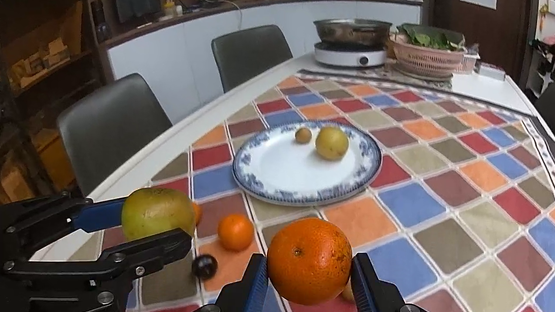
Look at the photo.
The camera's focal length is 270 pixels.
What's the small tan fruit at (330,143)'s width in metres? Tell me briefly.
It measures about 0.047 meters.
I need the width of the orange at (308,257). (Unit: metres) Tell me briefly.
The orange at (308,257): about 0.036 meters.
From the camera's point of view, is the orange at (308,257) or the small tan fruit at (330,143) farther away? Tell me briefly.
The small tan fruit is further.
